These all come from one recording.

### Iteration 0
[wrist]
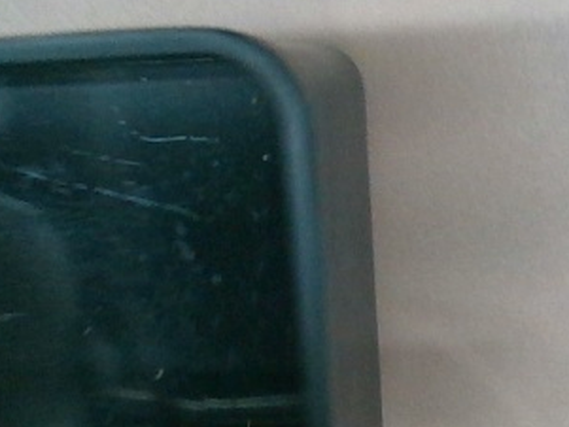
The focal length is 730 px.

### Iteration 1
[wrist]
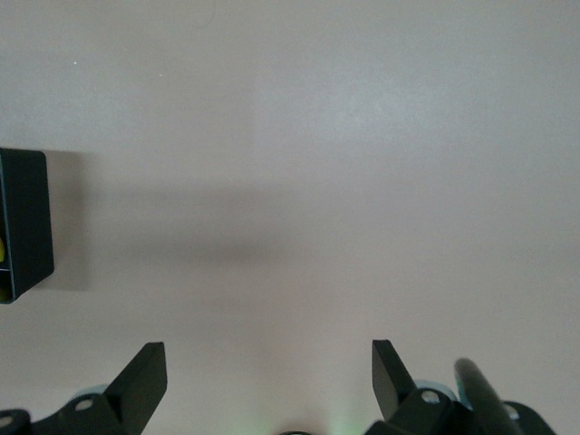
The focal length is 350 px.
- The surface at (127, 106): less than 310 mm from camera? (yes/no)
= no
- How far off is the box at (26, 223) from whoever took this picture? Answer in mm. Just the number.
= 545
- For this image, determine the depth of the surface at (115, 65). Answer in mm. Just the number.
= 557
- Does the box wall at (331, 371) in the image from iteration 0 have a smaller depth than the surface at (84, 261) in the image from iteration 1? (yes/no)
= yes
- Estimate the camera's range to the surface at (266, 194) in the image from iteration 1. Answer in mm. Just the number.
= 592
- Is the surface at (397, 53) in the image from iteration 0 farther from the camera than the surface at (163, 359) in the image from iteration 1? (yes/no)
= yes
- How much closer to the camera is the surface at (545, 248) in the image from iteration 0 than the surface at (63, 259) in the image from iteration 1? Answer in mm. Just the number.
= 427
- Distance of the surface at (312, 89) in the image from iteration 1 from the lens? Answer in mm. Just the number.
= 555
